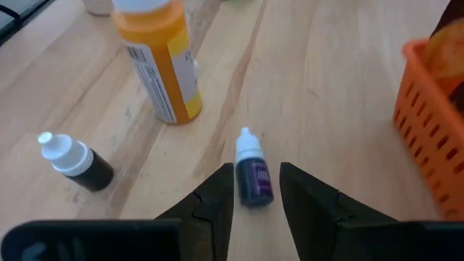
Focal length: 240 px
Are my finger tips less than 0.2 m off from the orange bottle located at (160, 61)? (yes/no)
yes
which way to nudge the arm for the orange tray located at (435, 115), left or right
right
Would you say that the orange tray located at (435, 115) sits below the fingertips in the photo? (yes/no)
no
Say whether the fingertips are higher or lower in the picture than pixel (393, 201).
higher
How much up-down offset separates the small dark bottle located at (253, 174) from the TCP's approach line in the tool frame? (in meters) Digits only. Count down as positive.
0.013
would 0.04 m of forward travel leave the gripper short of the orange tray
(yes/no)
no
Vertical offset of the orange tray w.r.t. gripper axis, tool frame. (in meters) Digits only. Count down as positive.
-0.022
